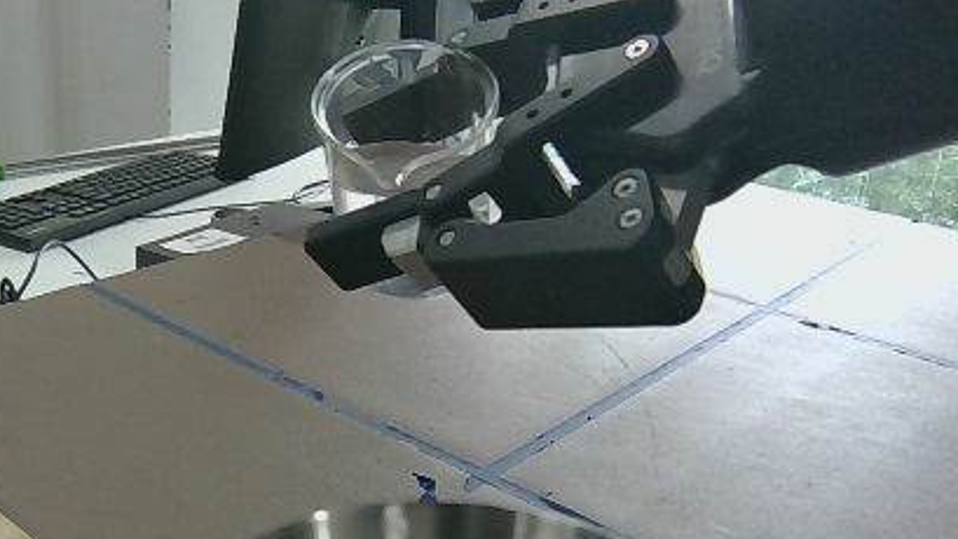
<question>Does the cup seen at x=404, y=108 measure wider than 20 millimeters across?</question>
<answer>Yep.</answer>
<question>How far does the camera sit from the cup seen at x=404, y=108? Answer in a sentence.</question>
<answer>The camera depth at the cup seen at x=404, y=108 is 281 millimeters.</answer>
